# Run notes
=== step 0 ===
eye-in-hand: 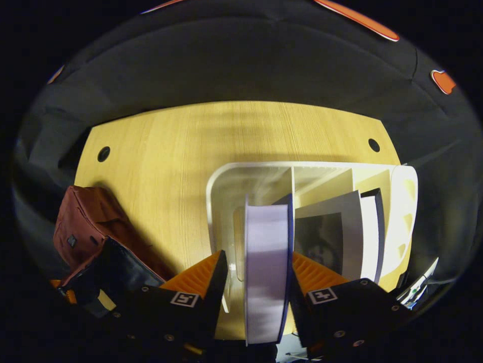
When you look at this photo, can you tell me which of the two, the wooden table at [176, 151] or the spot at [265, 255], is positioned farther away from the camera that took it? The wooden table at [176, 151]
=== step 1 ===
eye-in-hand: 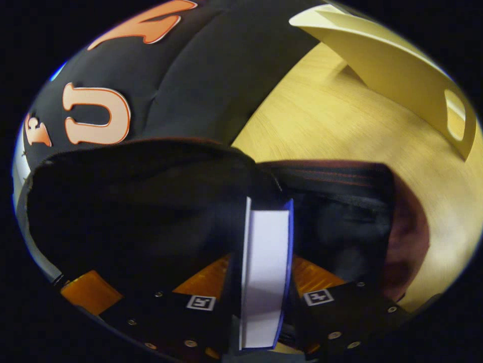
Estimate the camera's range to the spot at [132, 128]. 38.2 cm
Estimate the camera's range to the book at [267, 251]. 10.5 cm
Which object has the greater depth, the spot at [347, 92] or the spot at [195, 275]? The spot at [347, 92]
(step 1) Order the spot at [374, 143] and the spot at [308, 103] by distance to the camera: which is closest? The spot at [374, 143]
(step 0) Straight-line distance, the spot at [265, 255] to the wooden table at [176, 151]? 31.3 cm
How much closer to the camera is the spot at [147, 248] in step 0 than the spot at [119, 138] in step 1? 12.3 cm
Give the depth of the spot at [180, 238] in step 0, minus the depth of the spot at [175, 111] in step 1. -10.0 cm
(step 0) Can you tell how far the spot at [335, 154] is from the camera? 36.9 cm
